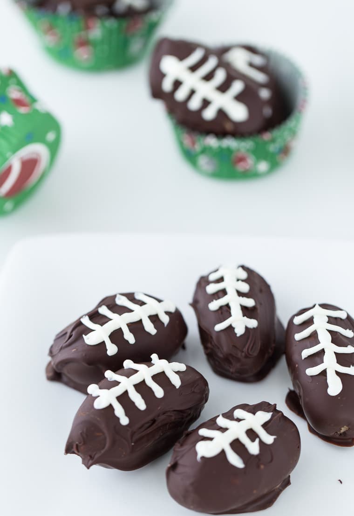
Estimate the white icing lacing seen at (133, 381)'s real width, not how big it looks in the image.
0.017m
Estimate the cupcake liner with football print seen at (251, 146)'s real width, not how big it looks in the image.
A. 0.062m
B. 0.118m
A
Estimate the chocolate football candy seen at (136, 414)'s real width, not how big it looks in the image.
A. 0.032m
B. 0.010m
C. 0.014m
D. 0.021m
A
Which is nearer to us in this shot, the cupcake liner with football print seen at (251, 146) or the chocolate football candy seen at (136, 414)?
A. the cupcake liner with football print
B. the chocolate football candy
B
